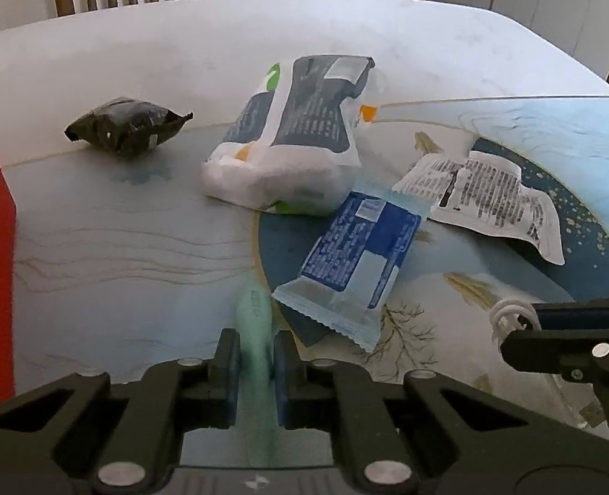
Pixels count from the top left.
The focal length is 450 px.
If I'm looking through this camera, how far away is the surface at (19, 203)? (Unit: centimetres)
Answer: 23.2 centimetres.
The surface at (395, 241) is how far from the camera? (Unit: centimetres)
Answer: 22.4 centimetres.
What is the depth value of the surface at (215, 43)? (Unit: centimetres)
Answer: 39.8 centimetres.
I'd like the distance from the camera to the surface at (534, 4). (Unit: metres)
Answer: 1.945 metres.
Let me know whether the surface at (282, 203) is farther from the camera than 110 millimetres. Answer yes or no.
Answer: Yes.
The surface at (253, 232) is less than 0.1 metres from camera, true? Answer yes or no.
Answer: No.
